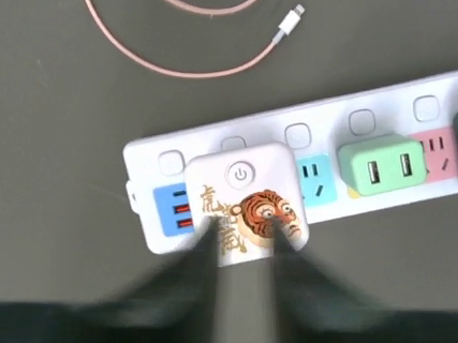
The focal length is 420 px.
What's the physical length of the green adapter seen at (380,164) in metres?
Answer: 0.045 meters.
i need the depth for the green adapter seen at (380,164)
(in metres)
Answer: 0.227 meters.
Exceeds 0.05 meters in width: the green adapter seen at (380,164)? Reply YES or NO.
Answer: NO.
